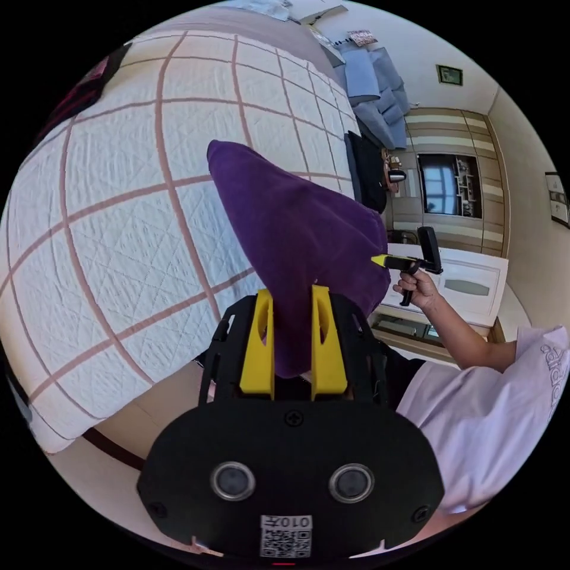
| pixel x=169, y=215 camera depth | 228 mm |
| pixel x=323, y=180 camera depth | 510 mm |
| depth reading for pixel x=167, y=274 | 246 mm |
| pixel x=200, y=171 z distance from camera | 245 mm |
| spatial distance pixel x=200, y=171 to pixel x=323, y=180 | 433 mm |
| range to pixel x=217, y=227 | 297 mm |
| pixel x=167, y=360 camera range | 267 mm |
